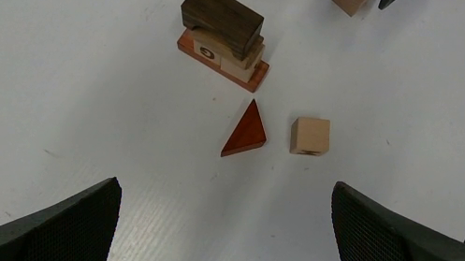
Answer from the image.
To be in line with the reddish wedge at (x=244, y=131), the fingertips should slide 1.0 cm to the right.
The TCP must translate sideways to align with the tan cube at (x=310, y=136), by 6.9 cm to the right.
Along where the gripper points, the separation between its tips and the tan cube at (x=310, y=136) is 13.5 cm.
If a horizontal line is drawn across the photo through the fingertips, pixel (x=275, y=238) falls below it.
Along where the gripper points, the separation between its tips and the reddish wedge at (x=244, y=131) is 13.6 cm.
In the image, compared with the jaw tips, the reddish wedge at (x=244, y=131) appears higher.
